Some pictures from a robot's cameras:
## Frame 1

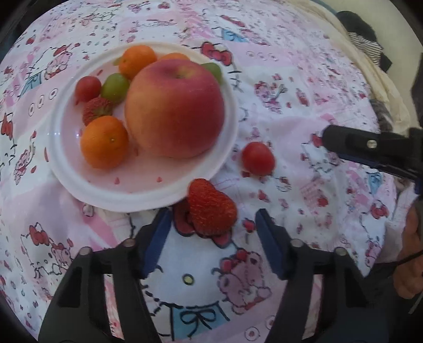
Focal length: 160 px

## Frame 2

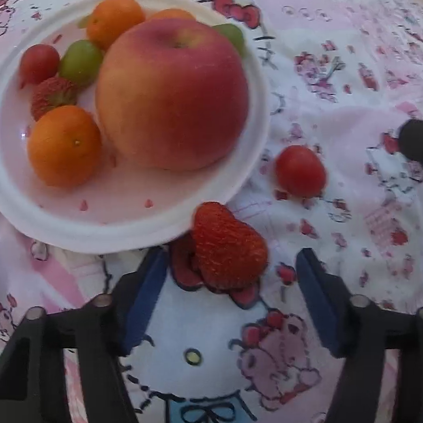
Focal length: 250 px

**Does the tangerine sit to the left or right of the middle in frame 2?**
left

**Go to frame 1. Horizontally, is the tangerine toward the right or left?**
left

